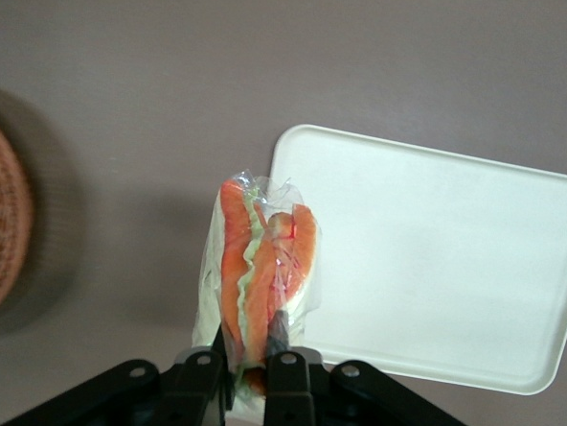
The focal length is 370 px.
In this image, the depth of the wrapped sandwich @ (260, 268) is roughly 14.8 centimetres.
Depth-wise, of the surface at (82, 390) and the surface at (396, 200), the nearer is the surface at (82, 390).
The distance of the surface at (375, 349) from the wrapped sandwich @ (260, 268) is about 35.1 centimetres.
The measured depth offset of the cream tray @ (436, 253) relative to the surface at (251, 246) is 27.3 centimetres.
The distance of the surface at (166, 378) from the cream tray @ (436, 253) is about 38.3 centimetres.
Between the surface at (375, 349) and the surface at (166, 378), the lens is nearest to the surface at (166, 378).
